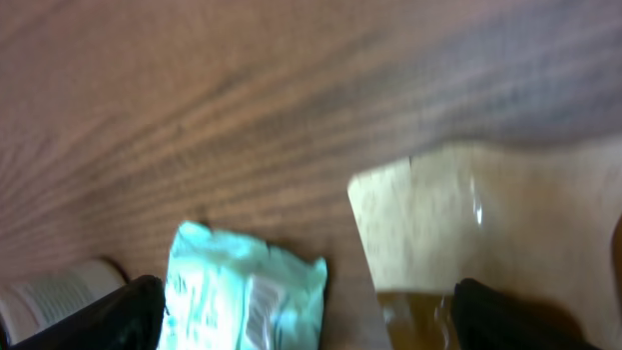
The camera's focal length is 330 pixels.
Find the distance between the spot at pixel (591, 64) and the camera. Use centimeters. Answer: Roughly 9.3 cm from the viewpoint.
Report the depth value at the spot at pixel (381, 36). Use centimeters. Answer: About 12.1 cm.
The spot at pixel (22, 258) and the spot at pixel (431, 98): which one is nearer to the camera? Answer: Looks like the spot at pixel (431, 98).
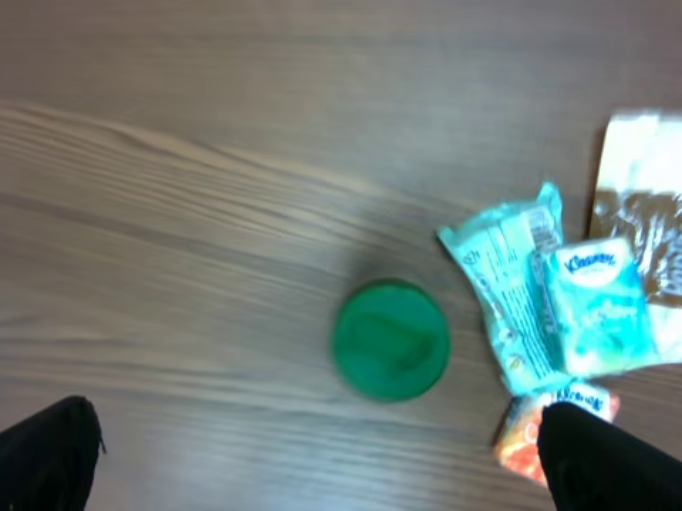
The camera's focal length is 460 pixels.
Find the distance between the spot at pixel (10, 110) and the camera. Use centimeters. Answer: Roughly 35.8 cm from the viewpoint.
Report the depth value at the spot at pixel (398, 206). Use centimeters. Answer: About 33.2 cm.
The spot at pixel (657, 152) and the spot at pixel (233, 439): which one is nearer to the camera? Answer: Looks like the spot at pixel (657, 152).
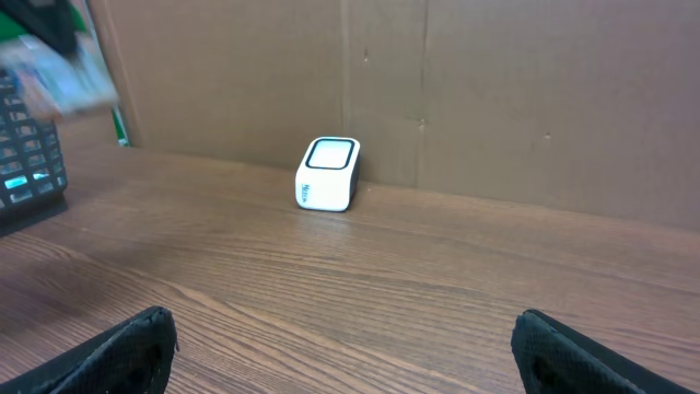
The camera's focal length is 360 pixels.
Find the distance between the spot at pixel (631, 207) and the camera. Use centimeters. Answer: Roughly 52.4 cm from the viewpoint.
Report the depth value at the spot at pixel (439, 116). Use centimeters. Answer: About 59.1 cm.
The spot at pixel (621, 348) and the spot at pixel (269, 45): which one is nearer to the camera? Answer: Looks like the spot at pixel (621, 348).
